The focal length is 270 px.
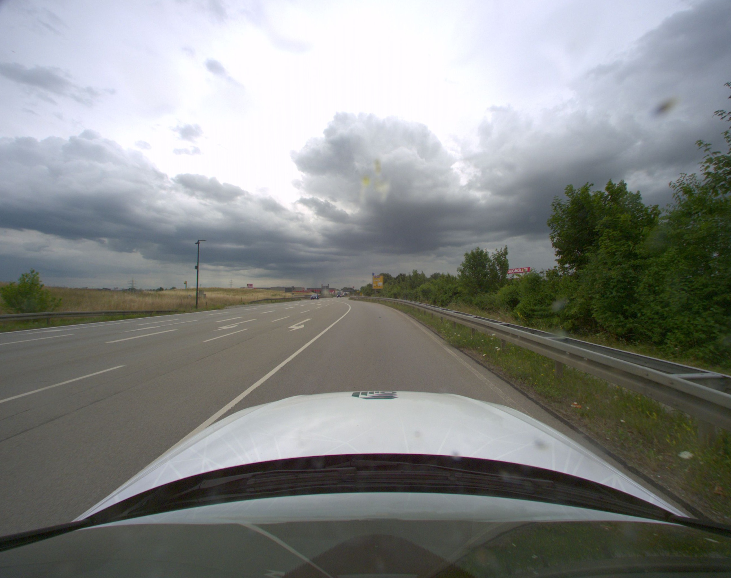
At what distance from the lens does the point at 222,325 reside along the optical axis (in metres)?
13.6

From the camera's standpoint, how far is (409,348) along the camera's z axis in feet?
23.9

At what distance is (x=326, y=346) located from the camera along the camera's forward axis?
764 centimetres

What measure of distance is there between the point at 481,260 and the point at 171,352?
20.2m

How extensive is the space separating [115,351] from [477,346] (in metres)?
9.66

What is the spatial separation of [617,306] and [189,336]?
14142mm

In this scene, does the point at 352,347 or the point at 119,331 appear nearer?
the point at 352,347

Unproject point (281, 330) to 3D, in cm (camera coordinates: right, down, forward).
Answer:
(-368, 175, 1129)

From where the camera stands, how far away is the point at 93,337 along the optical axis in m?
10.3

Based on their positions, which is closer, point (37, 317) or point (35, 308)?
point (37, 317)

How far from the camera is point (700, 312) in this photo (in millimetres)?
5899

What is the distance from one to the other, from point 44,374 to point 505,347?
9820 millimetres

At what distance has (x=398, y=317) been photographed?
51.7 feet

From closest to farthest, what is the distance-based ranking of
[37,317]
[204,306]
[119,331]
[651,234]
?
[651,234], [119,331], [37,317], [204,306]

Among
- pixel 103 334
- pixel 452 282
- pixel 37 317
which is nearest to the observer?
pixel 103 334

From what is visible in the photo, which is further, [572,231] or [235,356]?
[572,231]

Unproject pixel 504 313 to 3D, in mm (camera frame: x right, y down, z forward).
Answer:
(6653, 1272, 13533)

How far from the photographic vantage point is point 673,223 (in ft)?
26.6

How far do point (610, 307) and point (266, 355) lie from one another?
994 centimetres

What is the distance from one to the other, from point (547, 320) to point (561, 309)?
0.66 meters

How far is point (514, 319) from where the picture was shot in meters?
12.9

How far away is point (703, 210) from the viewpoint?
23.3 ft

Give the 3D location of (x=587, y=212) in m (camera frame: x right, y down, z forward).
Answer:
(8.89, -3.02, 11.22)
